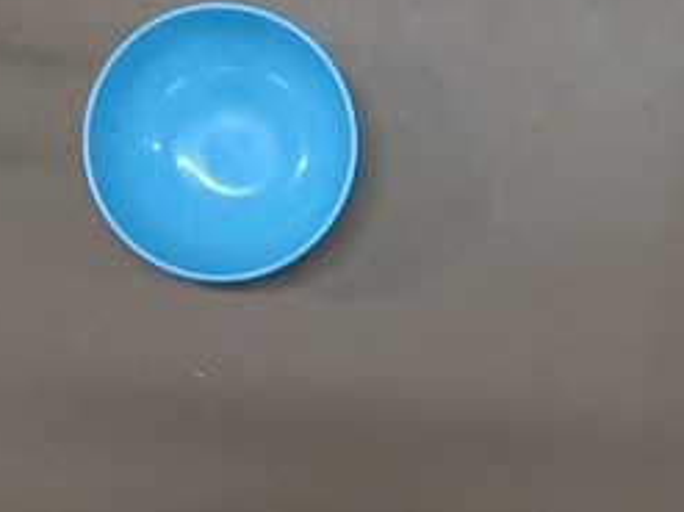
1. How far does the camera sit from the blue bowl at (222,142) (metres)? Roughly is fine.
0.56m.
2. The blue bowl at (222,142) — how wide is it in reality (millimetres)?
133mm.
